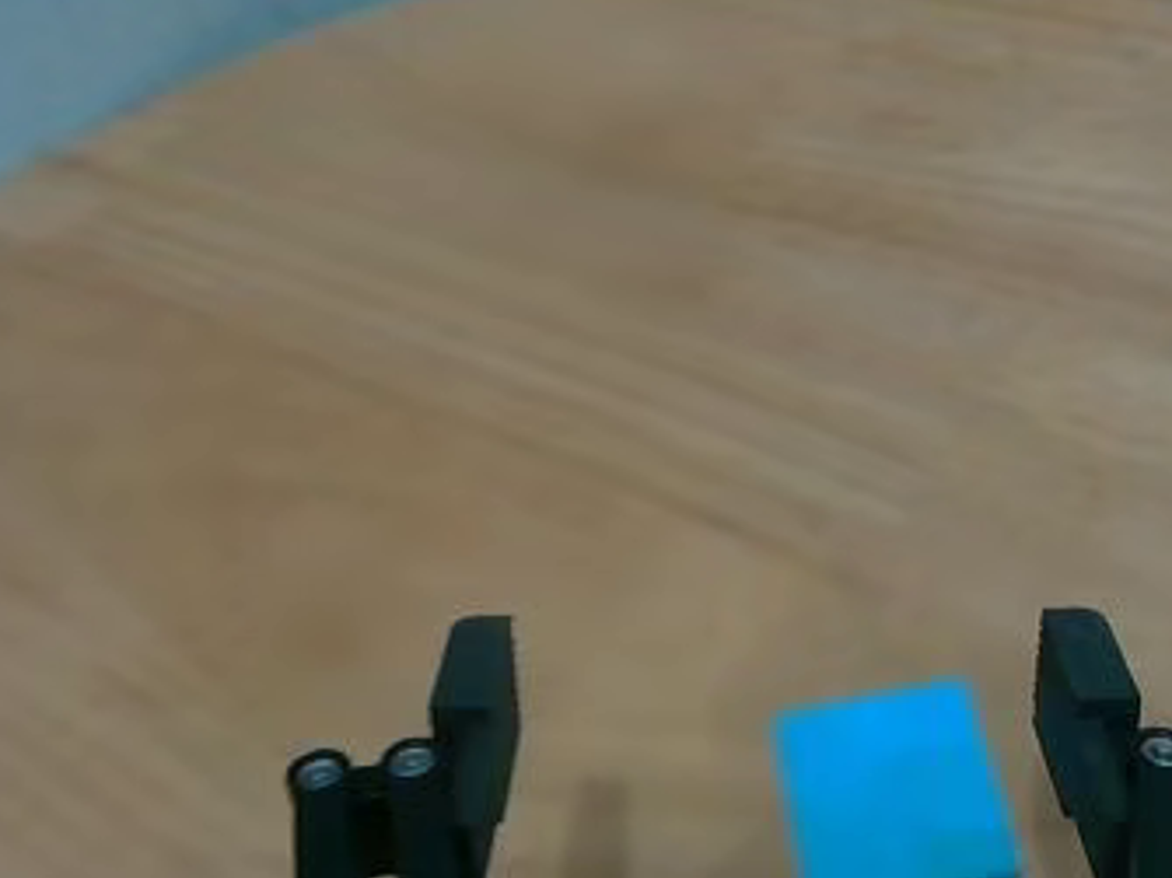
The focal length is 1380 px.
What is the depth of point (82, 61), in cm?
39.3
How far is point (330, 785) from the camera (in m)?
0.145
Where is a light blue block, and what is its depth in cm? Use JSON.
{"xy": [897, 806], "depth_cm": 19.4}
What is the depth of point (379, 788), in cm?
14.6
